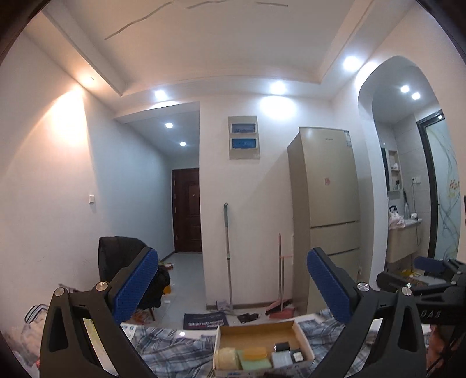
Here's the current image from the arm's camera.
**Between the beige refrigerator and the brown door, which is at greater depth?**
The brown door.

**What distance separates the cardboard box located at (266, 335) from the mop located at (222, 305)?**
146.7 cm.

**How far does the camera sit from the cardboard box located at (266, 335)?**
41.1 cm.

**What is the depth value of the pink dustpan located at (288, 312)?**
141.7 cm.

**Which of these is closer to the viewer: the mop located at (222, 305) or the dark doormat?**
The dark doormat.

